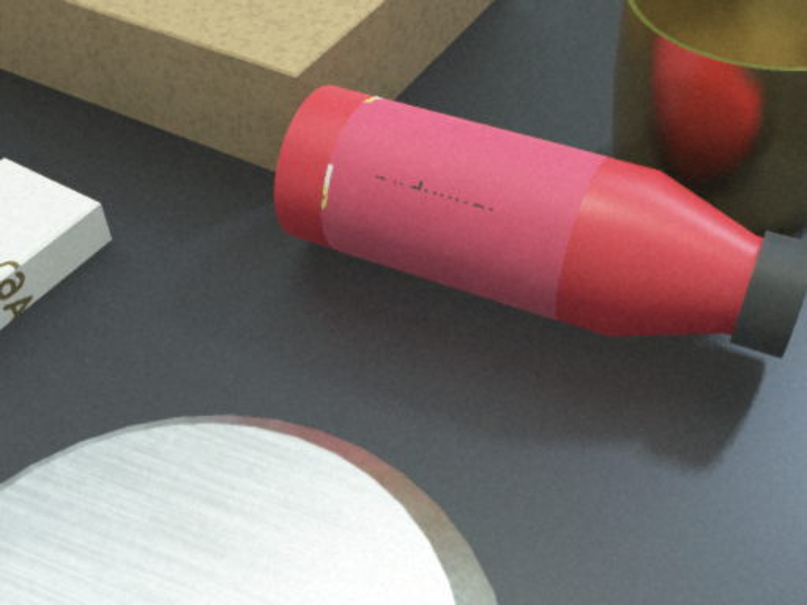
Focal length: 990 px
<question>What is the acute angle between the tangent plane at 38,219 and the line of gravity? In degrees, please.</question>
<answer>90</answer>
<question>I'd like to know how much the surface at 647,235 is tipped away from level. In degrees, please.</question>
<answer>38</answer>
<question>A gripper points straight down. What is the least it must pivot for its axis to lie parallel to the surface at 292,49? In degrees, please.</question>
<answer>90</answer>
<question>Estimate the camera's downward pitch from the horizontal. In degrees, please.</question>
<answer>46</answer>
